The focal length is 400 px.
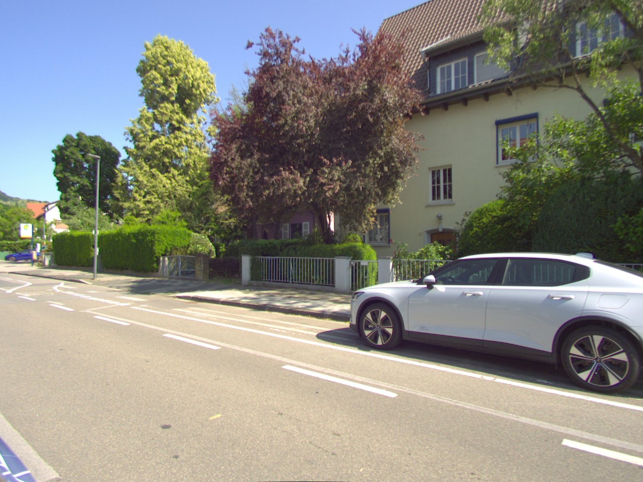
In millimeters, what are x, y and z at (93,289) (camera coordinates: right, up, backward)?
(-9404, -1944, -16215)

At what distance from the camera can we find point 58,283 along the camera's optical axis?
19187 millimetres

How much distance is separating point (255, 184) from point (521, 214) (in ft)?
25.7

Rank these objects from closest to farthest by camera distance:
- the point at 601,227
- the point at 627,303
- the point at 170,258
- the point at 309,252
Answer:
1. the point at 627,303
2. the point at 601,227
3. the point at 309,252
4. the point at 170,258

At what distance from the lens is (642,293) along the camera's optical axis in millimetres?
4250

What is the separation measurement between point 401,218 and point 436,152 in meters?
3.05

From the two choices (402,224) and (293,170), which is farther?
(402,224)

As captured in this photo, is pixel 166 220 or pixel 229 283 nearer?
pixel 229 283

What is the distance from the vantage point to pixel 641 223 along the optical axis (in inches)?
322

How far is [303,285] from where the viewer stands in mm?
14187

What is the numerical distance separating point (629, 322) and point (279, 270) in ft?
39.6

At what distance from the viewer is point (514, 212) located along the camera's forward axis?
11187 mm

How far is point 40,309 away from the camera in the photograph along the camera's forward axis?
10.1 metres

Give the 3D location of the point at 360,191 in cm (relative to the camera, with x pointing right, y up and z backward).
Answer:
(121, 152, -1269)

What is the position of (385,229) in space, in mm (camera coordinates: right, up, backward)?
(2941, 490, -18687)

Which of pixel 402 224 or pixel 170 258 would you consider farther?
pixel 170 258

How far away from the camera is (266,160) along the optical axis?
1281 centimetres

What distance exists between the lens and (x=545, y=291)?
477cm

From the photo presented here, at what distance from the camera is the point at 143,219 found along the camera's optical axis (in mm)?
30172

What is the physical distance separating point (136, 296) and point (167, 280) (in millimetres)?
5195

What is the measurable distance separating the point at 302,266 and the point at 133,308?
5.64m

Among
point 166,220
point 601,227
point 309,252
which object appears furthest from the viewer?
point 166,220

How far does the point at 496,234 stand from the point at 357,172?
4.36 metres
